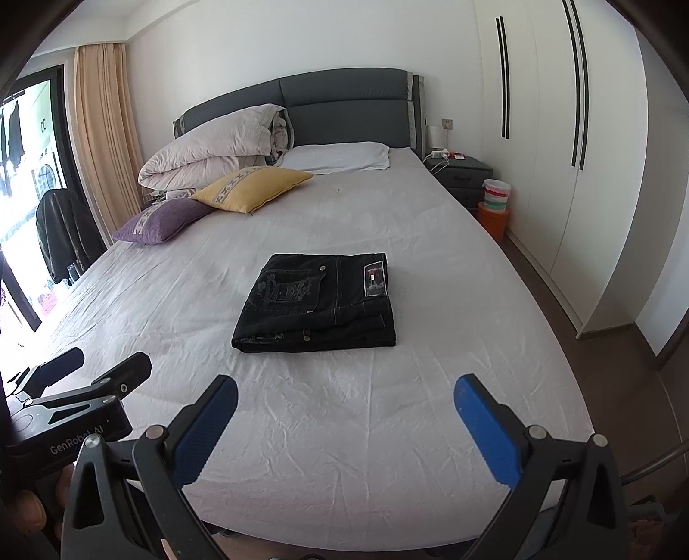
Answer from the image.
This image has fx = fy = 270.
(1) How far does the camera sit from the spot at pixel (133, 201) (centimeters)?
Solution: 179.5cm
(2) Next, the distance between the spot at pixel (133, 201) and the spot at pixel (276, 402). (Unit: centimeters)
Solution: 261.7cm
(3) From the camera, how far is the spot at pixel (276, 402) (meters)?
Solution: 0.323m
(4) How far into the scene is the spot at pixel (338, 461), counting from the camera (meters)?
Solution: 0.256m
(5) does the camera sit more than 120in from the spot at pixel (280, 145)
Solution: no
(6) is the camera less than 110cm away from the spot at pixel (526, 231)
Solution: no
